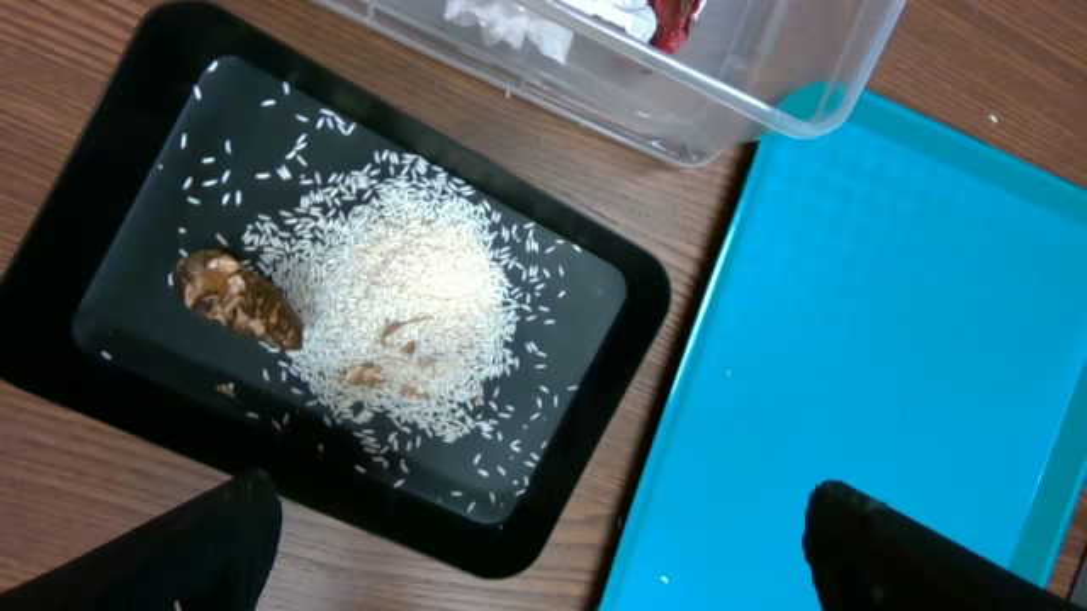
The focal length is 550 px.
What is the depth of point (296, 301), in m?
0.284
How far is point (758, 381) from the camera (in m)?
0.335
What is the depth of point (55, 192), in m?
0.230
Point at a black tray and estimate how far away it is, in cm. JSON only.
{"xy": [85, 287], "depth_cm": 26.6}
